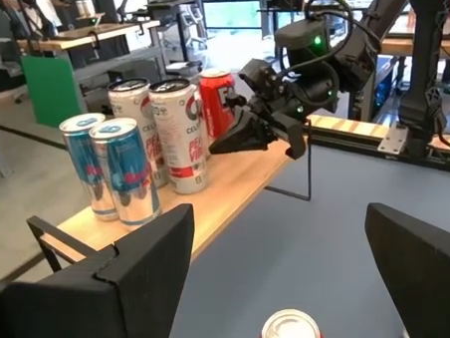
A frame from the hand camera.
**Is pulling the tall can near (x=114, y=135) to the right in the photo a way to move it away from the small pale can near (x=290, y=323)?
1. no
2. yes**
1.

**If a sheet were pulled sideways across the picture so it covered the tall can near (x=114, y=135) before the small pale can near (x=290, y=323), which side would it come from, right or left?
1. right
2. left**
2.

